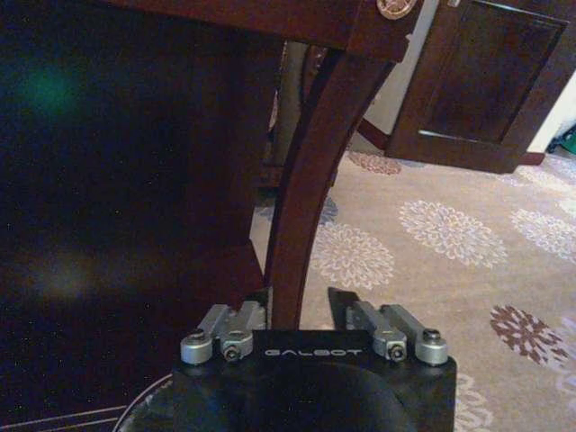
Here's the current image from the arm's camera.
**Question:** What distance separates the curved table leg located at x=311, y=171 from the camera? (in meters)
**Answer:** 0.47

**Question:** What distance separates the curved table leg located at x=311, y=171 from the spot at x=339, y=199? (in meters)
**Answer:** 1.03

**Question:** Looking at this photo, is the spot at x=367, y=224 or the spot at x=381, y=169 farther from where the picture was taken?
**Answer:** spot at x=381, y=169

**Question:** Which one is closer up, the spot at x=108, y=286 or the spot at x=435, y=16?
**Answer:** spot at x=108, y=286

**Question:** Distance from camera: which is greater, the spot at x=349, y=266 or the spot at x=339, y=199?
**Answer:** spot at x=339, y=199

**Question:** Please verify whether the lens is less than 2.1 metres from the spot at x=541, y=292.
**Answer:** yes

